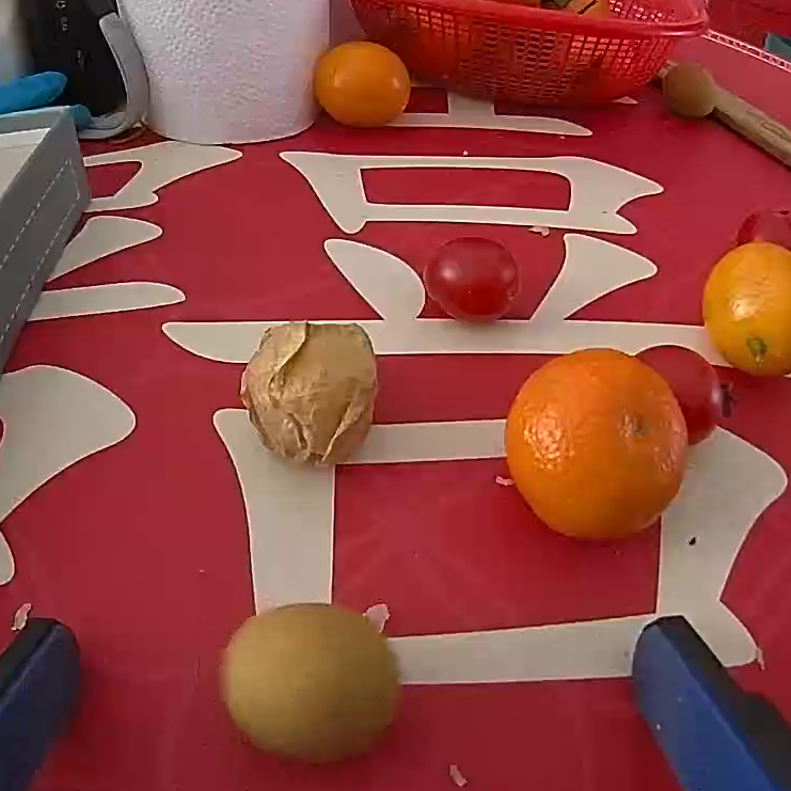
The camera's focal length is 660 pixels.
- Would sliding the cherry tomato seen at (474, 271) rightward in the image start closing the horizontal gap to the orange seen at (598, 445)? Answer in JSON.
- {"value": "yes"}
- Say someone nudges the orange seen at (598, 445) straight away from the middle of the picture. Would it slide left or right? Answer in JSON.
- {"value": "right"}
